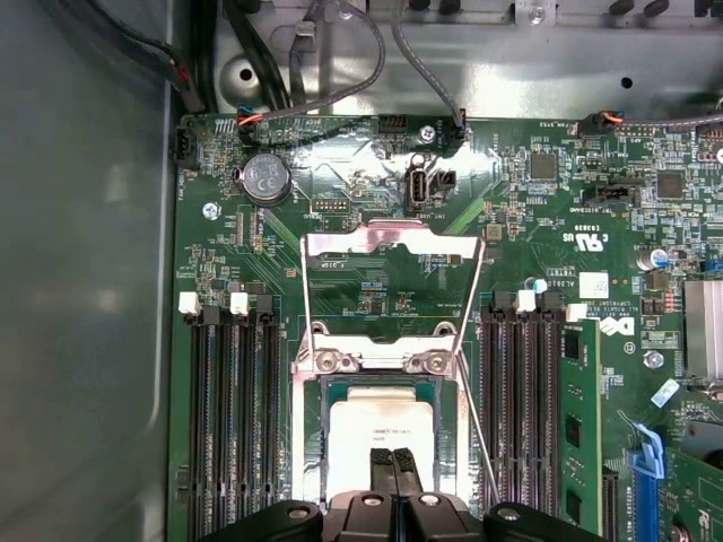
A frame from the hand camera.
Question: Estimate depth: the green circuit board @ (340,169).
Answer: 8 inches.

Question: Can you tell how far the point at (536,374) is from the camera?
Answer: 8 inches.

